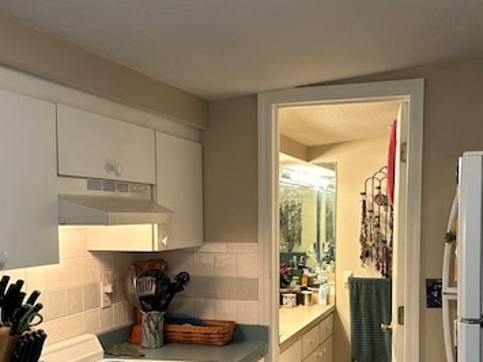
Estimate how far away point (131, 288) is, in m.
2.891
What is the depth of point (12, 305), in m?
1.913
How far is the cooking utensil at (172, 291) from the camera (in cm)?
287.1
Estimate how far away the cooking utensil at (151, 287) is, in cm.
284.0
